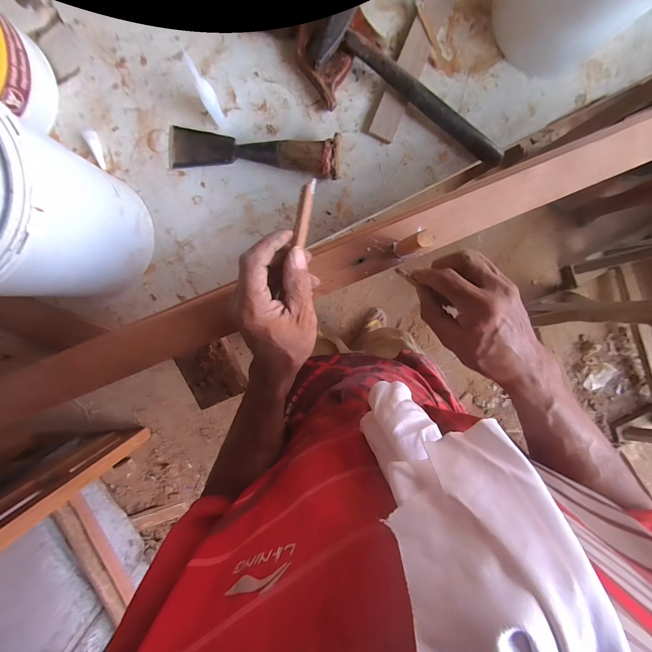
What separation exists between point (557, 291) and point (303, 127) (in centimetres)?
144.0

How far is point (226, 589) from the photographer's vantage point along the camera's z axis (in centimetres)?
18.4

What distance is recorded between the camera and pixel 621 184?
1.093m

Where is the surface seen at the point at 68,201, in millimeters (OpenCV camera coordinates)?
(-240, -116, 265)

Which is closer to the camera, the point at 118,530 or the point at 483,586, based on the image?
the point at 483,586

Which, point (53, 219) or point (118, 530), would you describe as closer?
point (53, 219)

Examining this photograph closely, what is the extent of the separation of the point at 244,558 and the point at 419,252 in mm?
322

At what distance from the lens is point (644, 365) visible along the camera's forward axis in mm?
1374

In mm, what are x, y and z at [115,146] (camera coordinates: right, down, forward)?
(-292, -248, 393)

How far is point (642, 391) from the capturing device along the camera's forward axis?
1.398 meters

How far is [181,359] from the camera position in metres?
0.472

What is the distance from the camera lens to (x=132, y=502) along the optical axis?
4.452ft

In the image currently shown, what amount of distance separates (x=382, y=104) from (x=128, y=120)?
352 mm

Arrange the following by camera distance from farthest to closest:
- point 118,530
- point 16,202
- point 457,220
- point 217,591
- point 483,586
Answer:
point 118,530 > point 457,220 > point 16,202 > point 217,591 > point 483,586

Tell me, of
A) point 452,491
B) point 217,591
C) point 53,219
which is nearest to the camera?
point 452,491

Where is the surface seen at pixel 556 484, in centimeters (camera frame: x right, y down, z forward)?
(20.8, 14.2, 25.6)

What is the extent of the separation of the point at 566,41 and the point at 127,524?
198.1cm

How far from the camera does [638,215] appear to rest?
1.277 metres

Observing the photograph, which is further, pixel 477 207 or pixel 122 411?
pixel 122 411

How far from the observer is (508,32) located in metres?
0.388

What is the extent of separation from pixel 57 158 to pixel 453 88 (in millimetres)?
498

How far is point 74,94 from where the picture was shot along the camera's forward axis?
0.384 m

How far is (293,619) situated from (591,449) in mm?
305
